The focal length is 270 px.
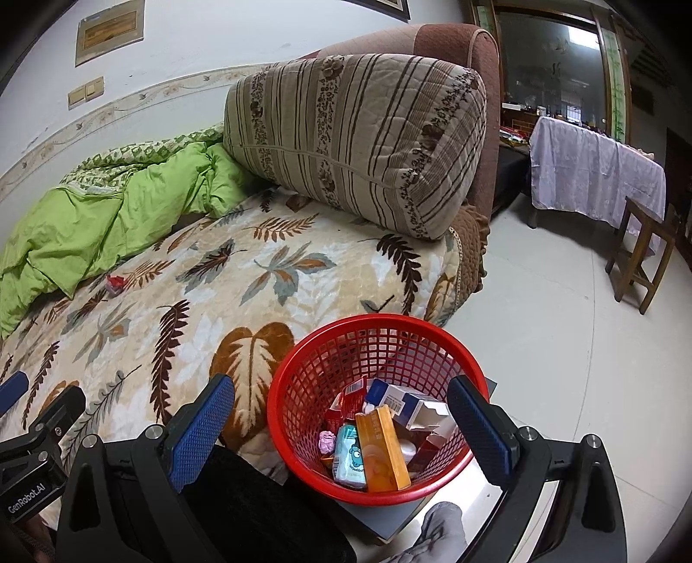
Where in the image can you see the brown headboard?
(450, 43)

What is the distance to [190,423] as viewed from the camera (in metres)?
0.07

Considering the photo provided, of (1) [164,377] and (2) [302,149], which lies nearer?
(1) [164,377]

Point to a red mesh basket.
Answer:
[303, 373]

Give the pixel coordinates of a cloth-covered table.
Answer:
(597, 173)

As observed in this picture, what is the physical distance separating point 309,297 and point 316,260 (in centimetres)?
9.1

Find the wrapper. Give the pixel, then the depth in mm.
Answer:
(115, 284), 422 mm

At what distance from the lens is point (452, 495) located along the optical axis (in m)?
0.32

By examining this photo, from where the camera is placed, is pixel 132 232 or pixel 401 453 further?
pixel 132 232

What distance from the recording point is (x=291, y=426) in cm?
24.6

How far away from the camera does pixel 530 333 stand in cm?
79.1

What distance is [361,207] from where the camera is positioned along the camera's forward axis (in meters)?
0.51

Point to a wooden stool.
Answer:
[645, 256]

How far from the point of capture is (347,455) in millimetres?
274

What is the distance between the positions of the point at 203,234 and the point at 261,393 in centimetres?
50.9

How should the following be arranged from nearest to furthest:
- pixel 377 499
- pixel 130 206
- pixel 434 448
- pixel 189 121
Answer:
pixel 377 499, pixel 434 448, pixel 130 206, pixel 189 121

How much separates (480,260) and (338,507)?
0.58 meters

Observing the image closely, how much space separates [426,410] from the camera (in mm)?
250

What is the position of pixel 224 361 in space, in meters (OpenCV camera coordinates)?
(-0.137, 0.074, 0.286)

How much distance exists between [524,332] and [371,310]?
2.549 feet

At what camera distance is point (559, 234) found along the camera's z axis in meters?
1.31

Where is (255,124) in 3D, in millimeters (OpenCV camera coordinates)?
(-237, -479, 589)
